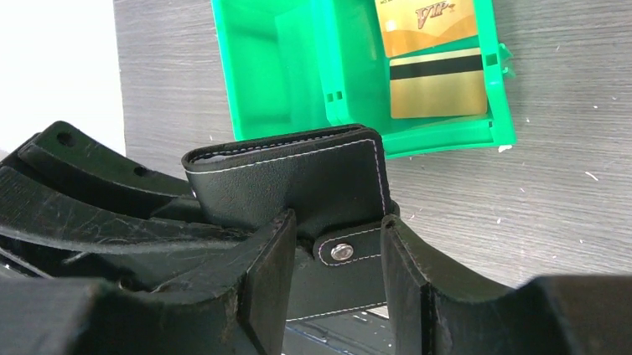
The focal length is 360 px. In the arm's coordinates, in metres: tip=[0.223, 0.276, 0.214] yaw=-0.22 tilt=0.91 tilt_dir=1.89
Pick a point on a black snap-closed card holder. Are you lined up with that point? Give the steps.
Black snap-closed card holder: at (313, 172)
Spot straight below the gripper: (339, 221)
Gap right in the picture: about -0.002 m
Gap up in the picture: about 0.022 m
Picture right, in the arm's axes = (cos(yaw), sin(yaw)) = (cos(-0.22), sin(-0.22)) = (0.976, -0.218)
Picture up, in the arm's axes = (-sin(yaw), cos(yaw)) = (0.218, 0.976)
Move = gap right * picture right + gap up * picture up = -0.002 * (0.976, -0.218) + 0.022 * (0.218, 0.976) = (0.003, 0.022) m
Target = tip + move = (0.223, 0.276) + (0.003, 0.022) = (0.226, 0.298) m
Length of the move = sqrt(0.003^2 + 0.022^2) = 0.022 m
Lined up (within 0.02 m)? 0.022 >= 0.02, so no
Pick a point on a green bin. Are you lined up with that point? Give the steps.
Green bin: at (303, 57)
Spot straight below the gripper: (339, 221)
Gap right in the picture: about -0.172 m
Gap up in the picture: about 0.116 m
Picture right, in the arm's axes = (cos(yaw), sin(yaw)) = (cos(-0.22), sin(-0.22)) = (0.976, -0.218)
Picture up, in the arm's axes = (-sin(yaw), cos(yaw)) = (0.218, 0.976)
Move = gap right * picture right + gap up * picture up = -0.172 * (0.976, -0.218) + 0.116 * (0.218, 0.976) = (-0.143, 0.151) m
Target = tip + move = (0.223, 0.276) + (-0.143, 0.151) = (0.080, 0.427) m
Length of the move = sqrt((-0.143)^2 + 0.151^2) = 0.208 m
Lined up (within 0.02 m)? 0.208 >= 0.02, so no
